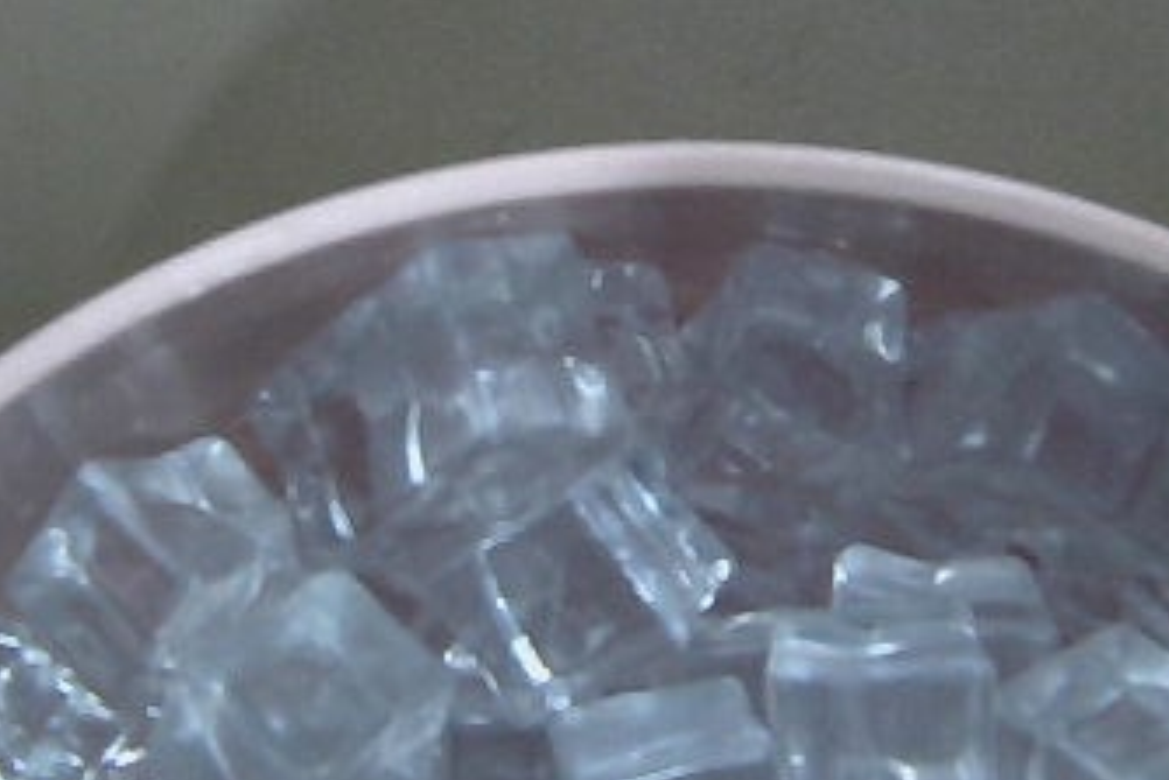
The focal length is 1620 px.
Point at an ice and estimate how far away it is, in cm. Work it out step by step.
Location: (659, 757)
Endpoints: (561, 774), (767, 736)
Span in pixels = √((767 − 561)² + (774 − 736)²) = 209 px
Real span ≈ 2.2 cm
Distance from the camera = focal length × real span / span in pixels = 1620 × 2.2 / 209 = 17.1 cm
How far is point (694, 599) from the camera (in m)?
0.178
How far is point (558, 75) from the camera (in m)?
0.227
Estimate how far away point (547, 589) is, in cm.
17.6
